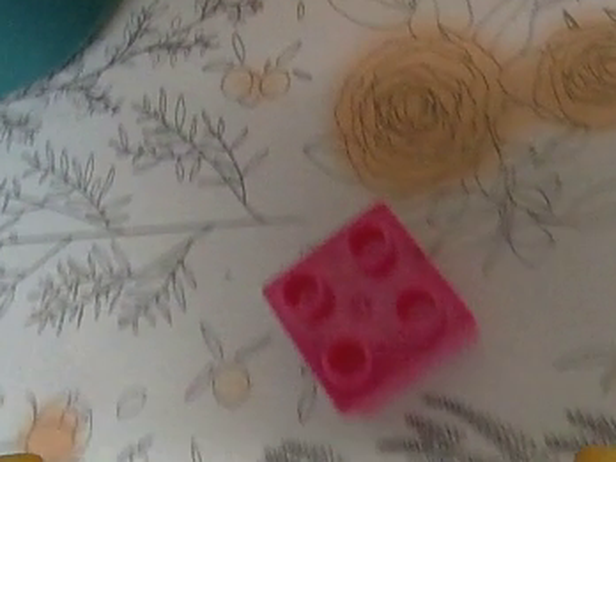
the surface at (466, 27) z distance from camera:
16.8 cm
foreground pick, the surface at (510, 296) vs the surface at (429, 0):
the surface at (510, 296)
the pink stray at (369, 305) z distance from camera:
13.4 cm
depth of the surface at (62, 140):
19.3 cm
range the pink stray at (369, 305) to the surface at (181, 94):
8.6 cm
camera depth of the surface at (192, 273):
17.0 cm
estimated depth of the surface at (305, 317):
13.5 cm
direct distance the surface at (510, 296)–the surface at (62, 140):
12.7 cm
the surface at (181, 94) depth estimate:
18.6 cm
